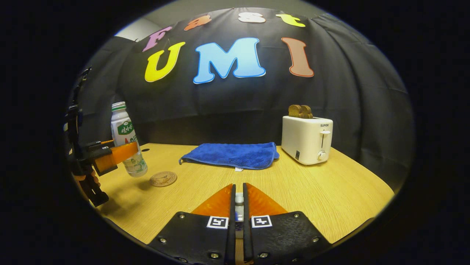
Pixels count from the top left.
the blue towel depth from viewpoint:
39.1 cm
